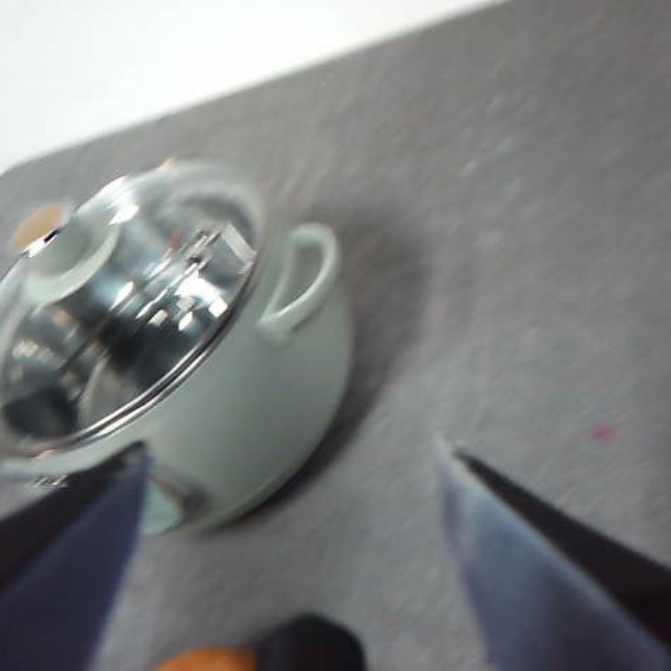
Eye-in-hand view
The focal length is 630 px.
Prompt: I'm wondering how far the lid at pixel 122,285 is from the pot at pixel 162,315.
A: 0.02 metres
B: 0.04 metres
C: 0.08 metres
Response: B

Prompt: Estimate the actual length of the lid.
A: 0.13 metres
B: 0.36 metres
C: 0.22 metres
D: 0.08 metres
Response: C

